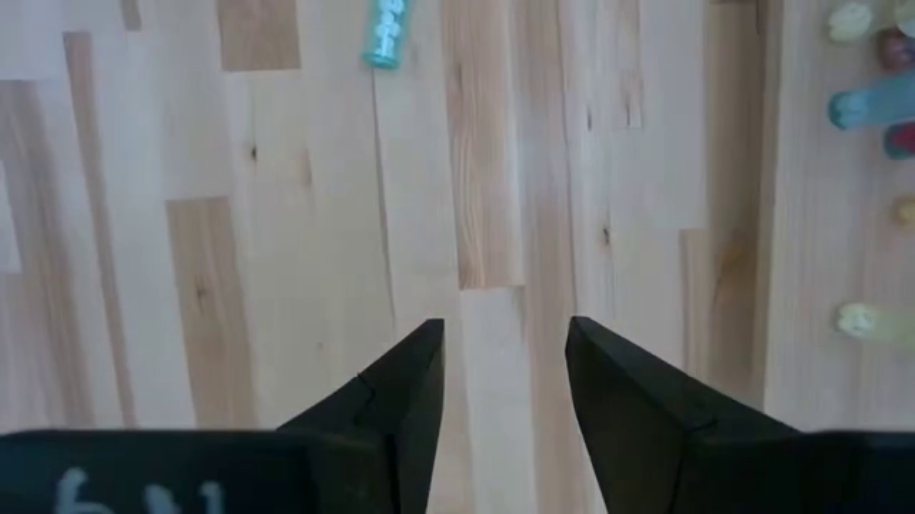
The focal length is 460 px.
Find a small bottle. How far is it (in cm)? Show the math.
Position in the image: (386, 33)
Edge pixels: (367, 30), (405, 36)
Apparent span = sqrt((405 - 367)^2 + (36 - 30)^2) = 38 px
Physical span: about 2.3 cm
Depth = focal length * physical span / apparent span = 460 * 2.3 / 38 = 27.8 cm
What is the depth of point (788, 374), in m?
0.288
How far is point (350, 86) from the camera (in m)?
0.287
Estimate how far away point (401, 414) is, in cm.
6.2
